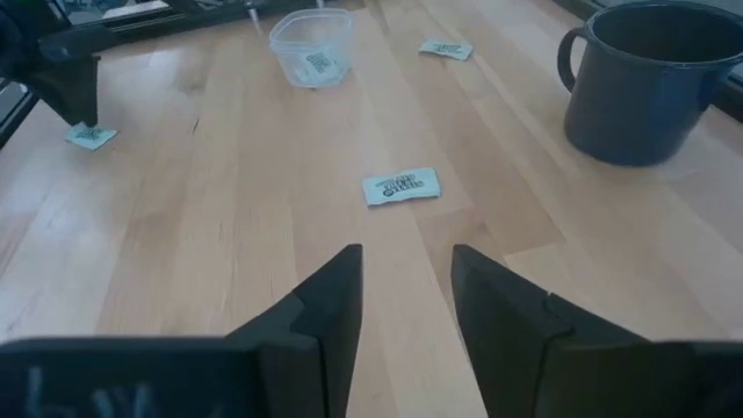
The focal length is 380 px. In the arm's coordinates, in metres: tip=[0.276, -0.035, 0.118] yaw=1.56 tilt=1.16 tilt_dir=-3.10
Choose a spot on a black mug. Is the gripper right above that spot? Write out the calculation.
Black mug: pixel (664, 50)
Spot straight below the gripper: (420, 417)
Offset right in the image ≈ 0.222 m
Offset up in the image ≈ 0.242 m
Image right, in the arm's axes = (cos(yaw), sin(yaw)) = (cos(1.56), sin(1.56)) = (0.011, 1.000)
Image up, in the arm's axes = (-sin(yaw), cos(yaw)) = (-1.000, 0.011)
Move = offset right × image right + offset up × image up = 0.222 × (0.011, 1.000) + 0.242 × (-1.000, 0.011) = (-0.240, 0.225) m
New position = tip + move = (0.276, -0.035) + (-0.240, 0.225) = (0.036, 0.190) m
Distance to move = √((-0.240)² + 0.225²) = 0.329 m
Lined up (within 0.02 m)? 0.329 ≥ 0.02, so no
